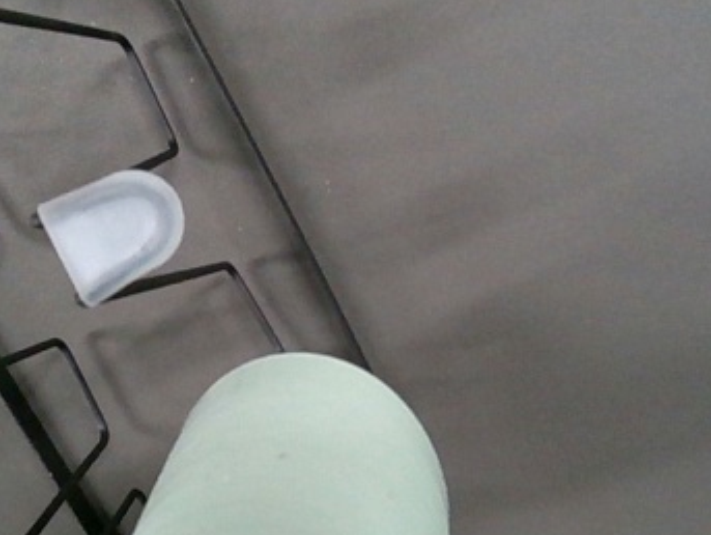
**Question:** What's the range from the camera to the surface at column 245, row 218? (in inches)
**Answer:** about 11.9 in

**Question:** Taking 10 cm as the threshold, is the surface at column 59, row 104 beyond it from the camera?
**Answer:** yes

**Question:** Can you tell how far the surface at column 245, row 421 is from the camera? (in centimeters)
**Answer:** about 16.8 cm

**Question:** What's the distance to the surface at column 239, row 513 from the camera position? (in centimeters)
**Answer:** about 13.2 cm

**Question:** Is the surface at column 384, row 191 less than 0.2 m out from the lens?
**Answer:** no

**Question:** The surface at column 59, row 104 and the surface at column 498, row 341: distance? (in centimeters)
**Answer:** about 18.8 cm

